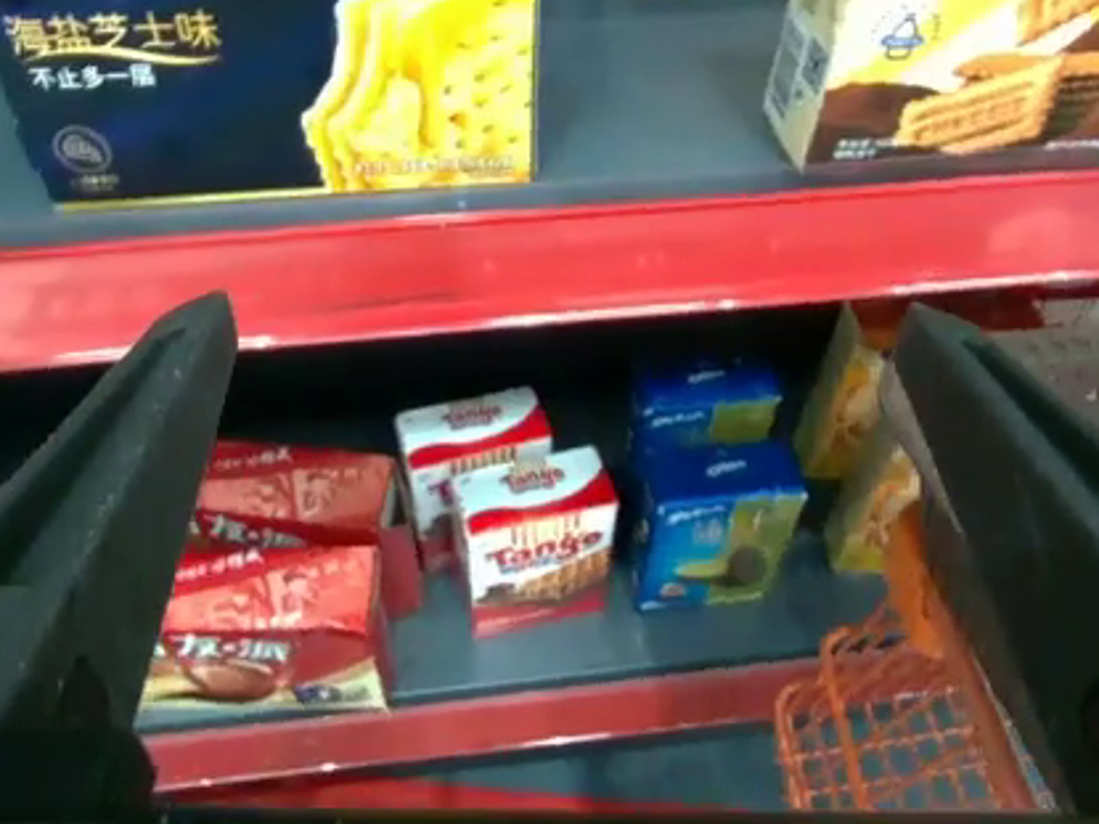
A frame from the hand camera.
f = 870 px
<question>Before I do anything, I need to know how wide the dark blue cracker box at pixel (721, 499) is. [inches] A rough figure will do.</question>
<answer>4</answer>
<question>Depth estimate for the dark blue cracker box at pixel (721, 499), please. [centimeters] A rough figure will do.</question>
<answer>57</answer>
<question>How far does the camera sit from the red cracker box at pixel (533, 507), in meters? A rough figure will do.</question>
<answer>0.56</answer>
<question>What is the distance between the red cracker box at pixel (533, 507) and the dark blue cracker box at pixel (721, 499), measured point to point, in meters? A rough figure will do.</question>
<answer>0.12</answer>
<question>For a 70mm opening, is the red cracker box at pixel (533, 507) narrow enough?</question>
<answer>no</answer>
